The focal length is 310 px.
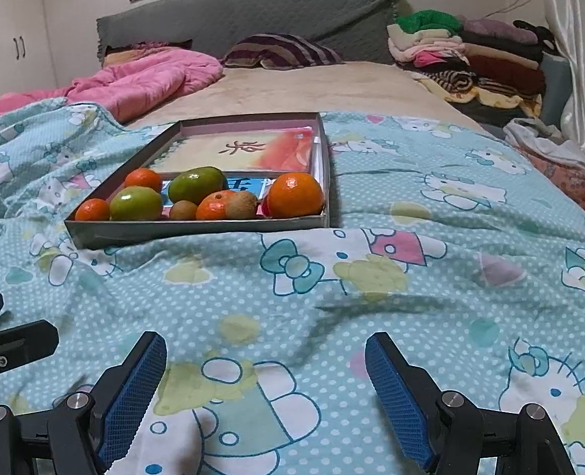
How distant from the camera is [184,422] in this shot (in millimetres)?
121

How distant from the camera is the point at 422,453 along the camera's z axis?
0.198 feet

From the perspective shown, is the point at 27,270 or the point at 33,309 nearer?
the point at 33,309

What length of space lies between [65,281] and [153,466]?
0.161m

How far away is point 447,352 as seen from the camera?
0.469 feet

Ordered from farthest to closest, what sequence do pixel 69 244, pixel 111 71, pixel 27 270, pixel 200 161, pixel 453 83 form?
pixel 453 83, pixel 111 71, pixel 200 161, pixel 69 244, pixel 27 270

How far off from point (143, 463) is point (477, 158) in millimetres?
469

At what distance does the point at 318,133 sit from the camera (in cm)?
40.9

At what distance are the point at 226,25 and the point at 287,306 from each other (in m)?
2.116

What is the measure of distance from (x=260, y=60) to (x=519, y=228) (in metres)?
1.500

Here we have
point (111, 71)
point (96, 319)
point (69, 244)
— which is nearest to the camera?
point (96, 319)

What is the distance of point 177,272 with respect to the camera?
20.3cm

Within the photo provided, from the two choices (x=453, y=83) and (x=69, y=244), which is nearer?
(x=69, y=244)

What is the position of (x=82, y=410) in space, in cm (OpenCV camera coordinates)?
(-5.4, 4.5, 5.8)

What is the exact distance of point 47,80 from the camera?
188.9cm

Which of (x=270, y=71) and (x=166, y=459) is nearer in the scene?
(x=166, y=459)

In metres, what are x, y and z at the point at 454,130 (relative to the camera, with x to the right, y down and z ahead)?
(0.282, -0.187, 0.466)

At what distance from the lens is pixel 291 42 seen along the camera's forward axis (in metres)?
1.348

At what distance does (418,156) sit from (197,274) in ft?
1.046

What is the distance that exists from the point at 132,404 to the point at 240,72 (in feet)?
4.926

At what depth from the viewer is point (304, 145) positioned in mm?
376

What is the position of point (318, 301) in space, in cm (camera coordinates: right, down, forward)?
(1.4, 3.4, 16.5)

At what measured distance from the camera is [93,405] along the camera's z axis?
0.204 feet
